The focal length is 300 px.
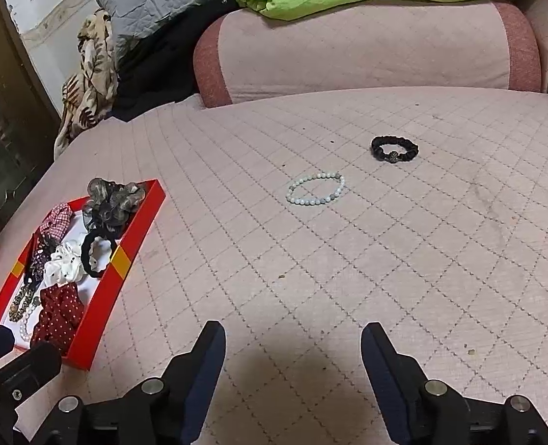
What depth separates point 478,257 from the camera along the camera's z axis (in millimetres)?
214

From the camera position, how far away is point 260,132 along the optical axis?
468 millimetres

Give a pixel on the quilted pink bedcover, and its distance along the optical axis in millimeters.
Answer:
[396,279], 225 millimeters

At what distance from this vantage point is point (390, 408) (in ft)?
0.239

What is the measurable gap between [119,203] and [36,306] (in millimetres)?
191

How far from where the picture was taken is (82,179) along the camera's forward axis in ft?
1.879

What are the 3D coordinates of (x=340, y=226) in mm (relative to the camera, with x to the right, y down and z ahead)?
(63, 3, 285)

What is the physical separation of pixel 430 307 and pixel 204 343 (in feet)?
0.573

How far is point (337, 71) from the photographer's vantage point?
1.810 ft

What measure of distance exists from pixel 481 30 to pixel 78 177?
924mm

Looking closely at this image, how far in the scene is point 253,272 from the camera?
26.9 cm

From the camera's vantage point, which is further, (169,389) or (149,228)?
(149,228)

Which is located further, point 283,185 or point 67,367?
point 283,185

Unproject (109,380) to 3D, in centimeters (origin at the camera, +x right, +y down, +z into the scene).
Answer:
(-15.0, 13.6, 21.3)

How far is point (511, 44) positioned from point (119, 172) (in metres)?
0.832

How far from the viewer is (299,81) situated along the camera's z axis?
58.7cm

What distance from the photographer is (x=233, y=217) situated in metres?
0.334

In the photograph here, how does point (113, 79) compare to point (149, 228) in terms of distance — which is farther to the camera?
point (113, 79)
